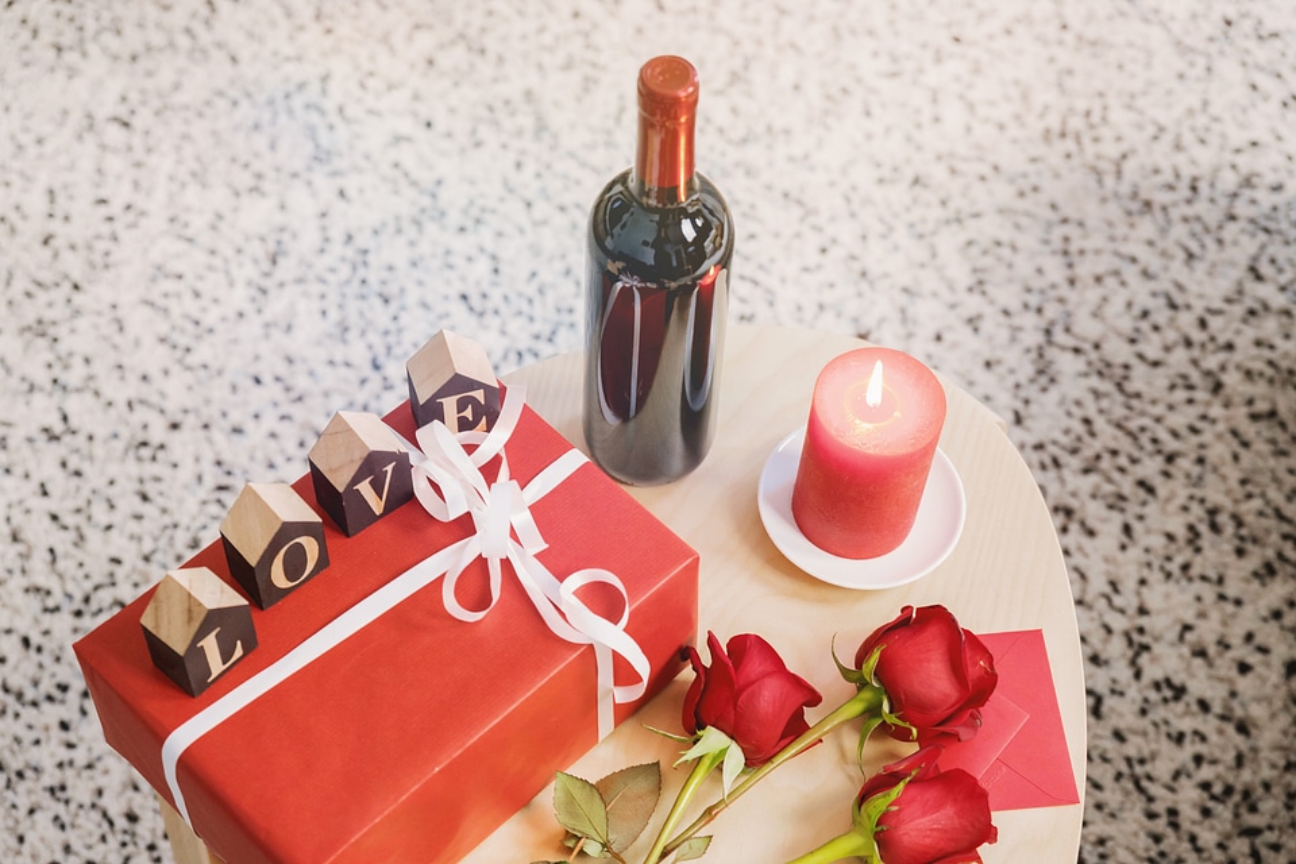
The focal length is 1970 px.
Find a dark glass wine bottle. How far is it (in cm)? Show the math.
Location: (658, 296)
Opposite edges: (645, 482), (670, 57)
Size in the image = √((670 − 645)² + (482 − 57)²) = 426 px
Real size ≈ 22.4 cm
Distance from the camera = focal length × real size ÷ size in the image = 1970 × 22.4 ÷ 426 = 103.6 cm
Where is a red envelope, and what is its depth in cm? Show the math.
Location: (1019, 731)
Opposite edges: (1017, 631), (1021, 809)
Size in the image = √((1021 − 1017)² + (809 − 631)²) = 178 px
Real size ≈ 9.5 cm
Distance from the camera = focal length × real size ÷ size in the image = 1970 × 9.5 ÷ 178 = 105.1 cm
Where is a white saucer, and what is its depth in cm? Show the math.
Location: (870, 570)
Opposite edges: (762, 510), (956, 537)
Size in the image = √((956 − 762)² + (537 − 510)²) = 196 px
Real size ≈ 11.1 cm
Distance from the camera = focal length × real size ÷ size in the image = 1970 × 11.1 ÷ 196 = 111.6 cm
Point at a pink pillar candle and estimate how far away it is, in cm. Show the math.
Location: (866, 451)
Opposite edges: (839, 556), (893, 351)
Size in the image = √((893 − 839)² + (556 − 351)²) = 212 px
Real size ≈ 11.3 cm
Distance from the camera = focal length × real size ÷ size in the image = 1970 × 11.3 ÷ 212 = 105.0 cm
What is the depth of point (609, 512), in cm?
102.8
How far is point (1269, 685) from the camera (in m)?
1.488
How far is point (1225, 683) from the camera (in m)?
1.487
